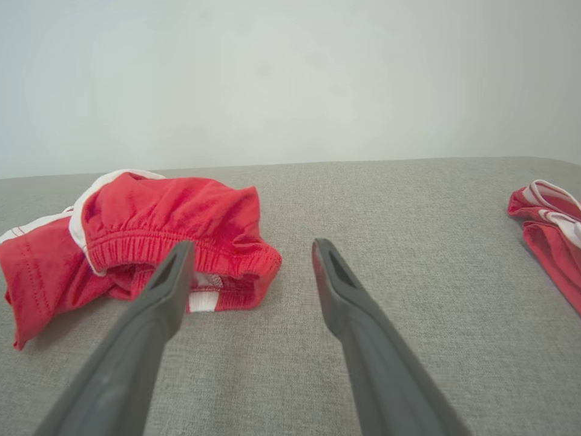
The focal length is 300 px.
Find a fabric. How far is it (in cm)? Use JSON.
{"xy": [531, 379], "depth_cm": 15.3}
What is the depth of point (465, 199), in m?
0.30
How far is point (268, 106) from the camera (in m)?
0.53
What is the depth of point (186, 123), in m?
0.56
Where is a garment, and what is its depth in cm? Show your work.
Location: (86, 252)
Opposite edges: (3, 271), (257, 226)
Apparent size = √((257 - 3)² + (271 - 226)²) = 258 px
True size ≈ 15.9 cm
Distance from the camera = focal length · true size / apparent size = 300 · 15.9 / 258 = 18.5 cm
